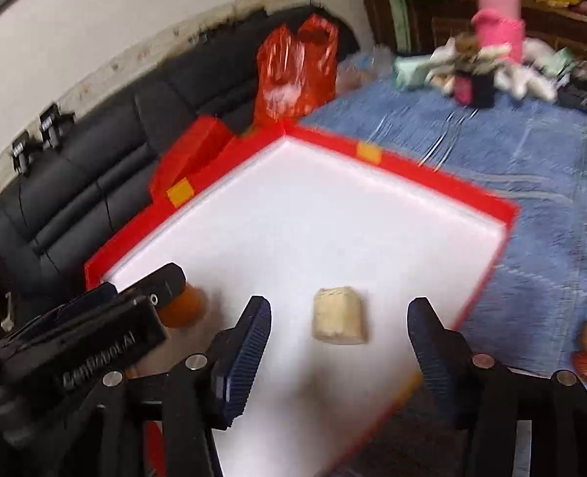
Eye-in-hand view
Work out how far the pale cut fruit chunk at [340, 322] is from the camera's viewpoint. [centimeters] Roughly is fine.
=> 16 cm
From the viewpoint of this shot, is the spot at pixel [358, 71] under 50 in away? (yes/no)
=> Yes
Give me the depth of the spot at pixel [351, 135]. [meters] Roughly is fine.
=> 0.31 m
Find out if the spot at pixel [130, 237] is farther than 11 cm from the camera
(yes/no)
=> Yes
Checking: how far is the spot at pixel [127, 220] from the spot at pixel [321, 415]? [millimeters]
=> 1005 mm
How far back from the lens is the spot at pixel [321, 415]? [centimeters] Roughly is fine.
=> 14 cm
